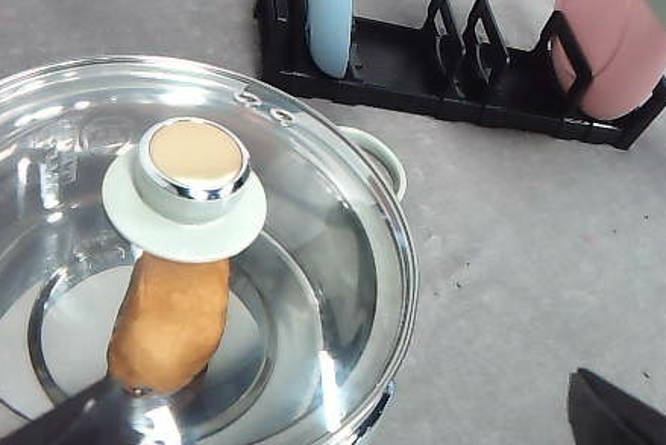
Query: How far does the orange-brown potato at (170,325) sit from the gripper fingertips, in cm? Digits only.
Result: 23.5
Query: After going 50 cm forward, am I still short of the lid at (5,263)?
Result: nope
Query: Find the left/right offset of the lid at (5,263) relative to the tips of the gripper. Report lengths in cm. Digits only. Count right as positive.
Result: -18.7
